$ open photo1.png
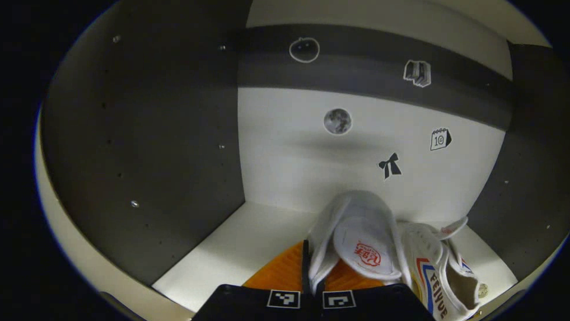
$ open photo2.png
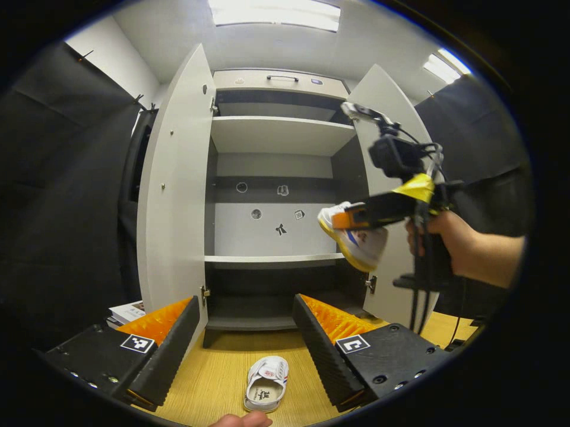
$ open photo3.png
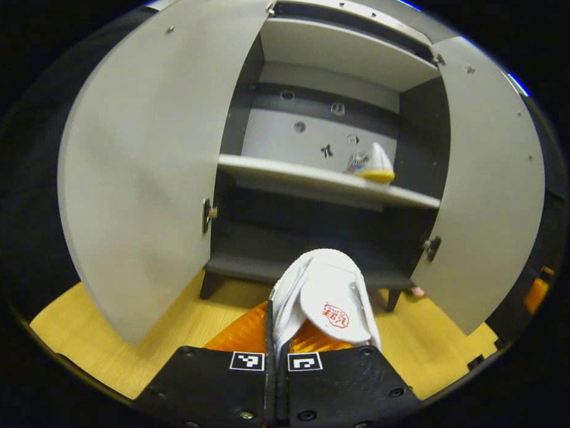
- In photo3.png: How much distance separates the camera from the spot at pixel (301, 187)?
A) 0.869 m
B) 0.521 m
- B
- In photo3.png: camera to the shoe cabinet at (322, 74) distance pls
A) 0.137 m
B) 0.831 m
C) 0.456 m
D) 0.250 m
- C
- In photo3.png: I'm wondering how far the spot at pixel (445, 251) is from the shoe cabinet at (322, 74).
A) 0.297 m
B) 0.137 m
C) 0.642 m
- C
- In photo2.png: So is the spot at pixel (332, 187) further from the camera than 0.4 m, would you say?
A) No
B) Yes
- B
